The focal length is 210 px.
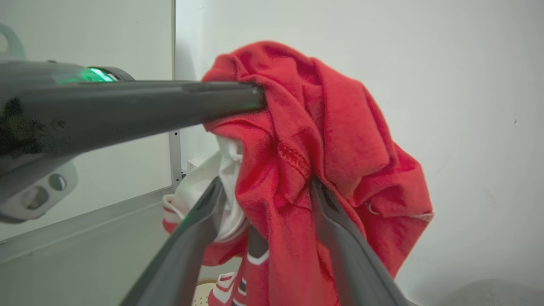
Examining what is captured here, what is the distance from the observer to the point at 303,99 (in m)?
0.096

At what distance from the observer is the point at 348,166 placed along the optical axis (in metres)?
0.091

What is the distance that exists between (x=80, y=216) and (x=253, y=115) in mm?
889

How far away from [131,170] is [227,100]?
898 millimetres

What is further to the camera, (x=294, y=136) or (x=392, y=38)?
(x=392, y=38)

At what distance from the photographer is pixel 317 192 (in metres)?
0.095

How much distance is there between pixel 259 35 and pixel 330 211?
77.0 centimetres

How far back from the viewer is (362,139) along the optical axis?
0.293ft

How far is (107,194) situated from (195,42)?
0.730 m

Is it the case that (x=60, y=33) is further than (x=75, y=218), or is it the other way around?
(x=75, y=218)

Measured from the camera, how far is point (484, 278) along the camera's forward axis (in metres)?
0.469

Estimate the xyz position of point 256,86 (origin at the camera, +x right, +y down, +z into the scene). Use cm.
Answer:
(-0.6, -3.7, 9.1)

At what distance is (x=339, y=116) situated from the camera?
0.091 m

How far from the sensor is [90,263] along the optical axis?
557 millimetres

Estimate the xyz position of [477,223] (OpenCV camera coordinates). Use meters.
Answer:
(0.488, 0.128, 0.458)

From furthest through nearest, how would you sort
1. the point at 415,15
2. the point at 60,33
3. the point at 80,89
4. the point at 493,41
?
1. the point at 60,33
2. the point at 415,15
3. the point at 493,41
4. the point at 80,89

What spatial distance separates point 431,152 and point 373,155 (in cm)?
52.6

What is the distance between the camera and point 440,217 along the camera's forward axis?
0.504 metres

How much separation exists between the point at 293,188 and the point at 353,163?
29mm

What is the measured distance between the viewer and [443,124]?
45.7 cm

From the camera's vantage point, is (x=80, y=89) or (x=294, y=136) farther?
(x=294, y=136)

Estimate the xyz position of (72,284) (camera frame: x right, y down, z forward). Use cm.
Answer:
(-50.2, 29.1, 48.7)

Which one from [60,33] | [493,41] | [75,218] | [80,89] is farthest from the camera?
[75,218]
